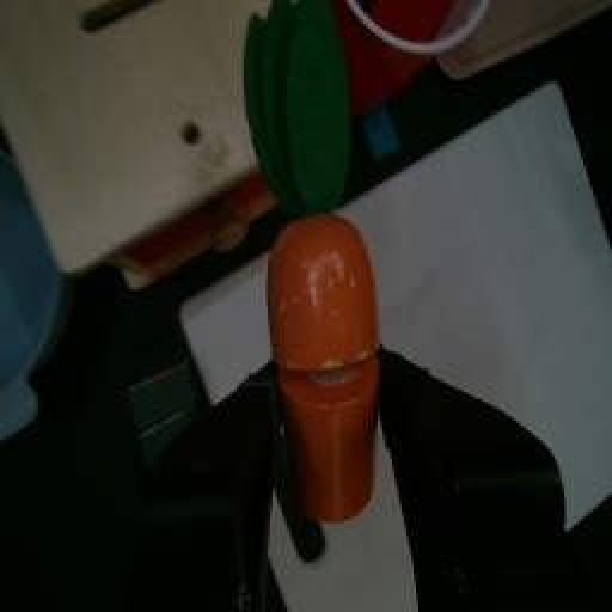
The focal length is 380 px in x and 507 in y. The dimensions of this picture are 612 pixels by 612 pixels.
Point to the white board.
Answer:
(491, 252)

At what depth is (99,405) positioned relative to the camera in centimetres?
27.2

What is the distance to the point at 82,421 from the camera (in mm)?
270

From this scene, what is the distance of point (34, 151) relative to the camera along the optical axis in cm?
16.5

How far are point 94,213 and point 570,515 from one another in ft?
1.372

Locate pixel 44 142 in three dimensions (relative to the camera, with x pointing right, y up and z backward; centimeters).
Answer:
(-11.8, 5.6, -16.6)

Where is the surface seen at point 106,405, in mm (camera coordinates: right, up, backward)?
(-147, -53, -273)

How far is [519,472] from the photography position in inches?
2.80

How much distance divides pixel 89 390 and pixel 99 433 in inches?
0.97

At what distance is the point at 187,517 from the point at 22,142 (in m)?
0.164

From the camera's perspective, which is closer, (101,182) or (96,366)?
(101,182)

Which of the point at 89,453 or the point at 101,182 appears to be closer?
the point at 101,182

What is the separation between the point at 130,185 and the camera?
0.561 ft

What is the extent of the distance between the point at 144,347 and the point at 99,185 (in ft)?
0.422

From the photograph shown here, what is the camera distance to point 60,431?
26.8 centimetres

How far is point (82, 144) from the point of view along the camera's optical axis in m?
0.169

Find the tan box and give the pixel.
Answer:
(144, 132)

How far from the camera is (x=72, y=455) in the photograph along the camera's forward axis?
269 mm

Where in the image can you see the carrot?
[326, 383]

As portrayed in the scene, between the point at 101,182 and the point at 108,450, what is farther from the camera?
the point at 108,450
